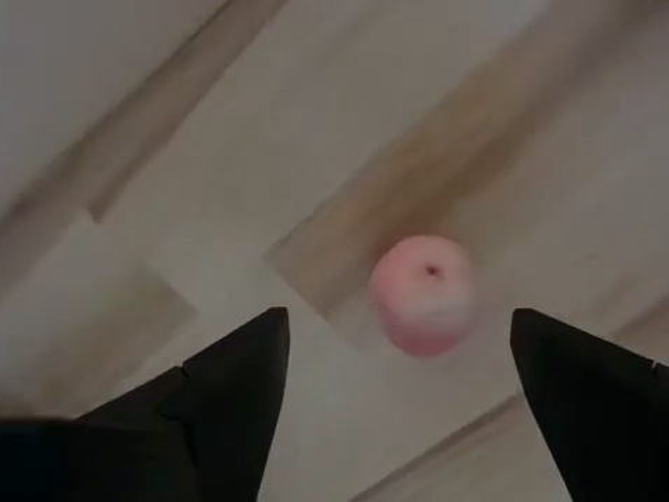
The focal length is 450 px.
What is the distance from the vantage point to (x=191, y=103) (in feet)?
0.39

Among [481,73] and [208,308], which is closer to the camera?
[481,73]

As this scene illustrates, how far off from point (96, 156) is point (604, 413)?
5.18 inches

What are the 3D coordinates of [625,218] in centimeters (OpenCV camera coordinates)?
(8.2, -0.9, 12.2)

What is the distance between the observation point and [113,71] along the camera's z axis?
11.7 cm

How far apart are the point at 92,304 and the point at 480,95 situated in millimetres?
128

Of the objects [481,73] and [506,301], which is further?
[506,301]

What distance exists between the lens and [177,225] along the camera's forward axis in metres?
0.13

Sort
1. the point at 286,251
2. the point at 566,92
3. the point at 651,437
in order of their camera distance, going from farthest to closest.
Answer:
the point at 286,251 > the point at 566,92 > the point at 651,437

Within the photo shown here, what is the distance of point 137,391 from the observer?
0.07 metres

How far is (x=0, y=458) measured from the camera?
3.7cm

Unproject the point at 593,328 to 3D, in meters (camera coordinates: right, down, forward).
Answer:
(0.080, 0.024, 0.134)

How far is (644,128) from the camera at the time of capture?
113mm

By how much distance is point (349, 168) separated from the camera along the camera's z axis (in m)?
0.12

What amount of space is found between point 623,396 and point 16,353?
0.558 feet

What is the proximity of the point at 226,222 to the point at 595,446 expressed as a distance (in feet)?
0.34

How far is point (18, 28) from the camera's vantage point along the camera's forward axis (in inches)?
4.52
